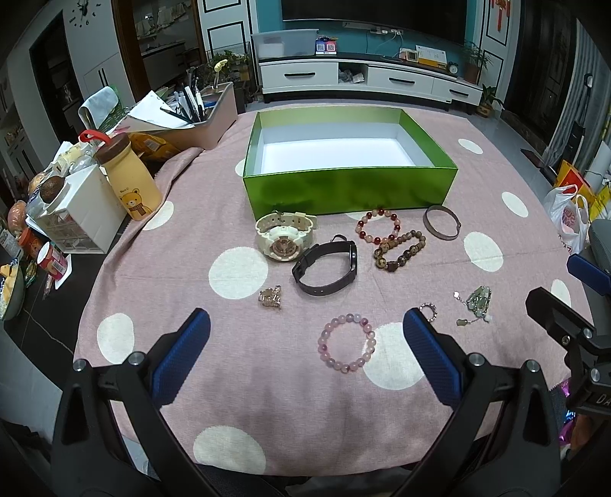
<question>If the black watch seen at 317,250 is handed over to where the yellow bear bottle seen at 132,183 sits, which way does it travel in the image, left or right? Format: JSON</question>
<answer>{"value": "left"}</answer>
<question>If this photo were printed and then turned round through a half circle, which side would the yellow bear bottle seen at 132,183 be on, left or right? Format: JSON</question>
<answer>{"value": "right"}</answer>
